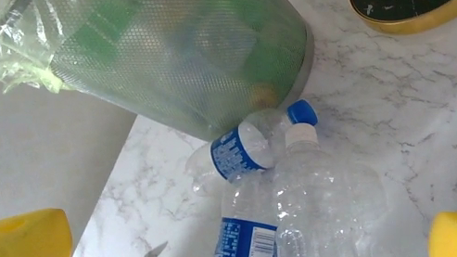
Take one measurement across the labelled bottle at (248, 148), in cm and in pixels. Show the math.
Real span ≈ 15.3 cm
Edges: (193, 186), (310, 107)
Span in pixels = √((310 − 193)² + (186 − 107)²) = 141 px
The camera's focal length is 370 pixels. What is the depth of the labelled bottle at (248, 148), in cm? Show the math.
Depth = focal length × real span / span in pixels = 370 × 15.3 / 141 = 40.1 cm
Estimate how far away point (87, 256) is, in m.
0.598
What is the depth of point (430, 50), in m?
0.334
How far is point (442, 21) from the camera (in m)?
0.335
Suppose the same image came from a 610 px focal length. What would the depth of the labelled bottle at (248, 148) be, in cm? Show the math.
Depth = focal length × real span / span in pixels = 610 × 15.3 / 141 = 66.2 cm
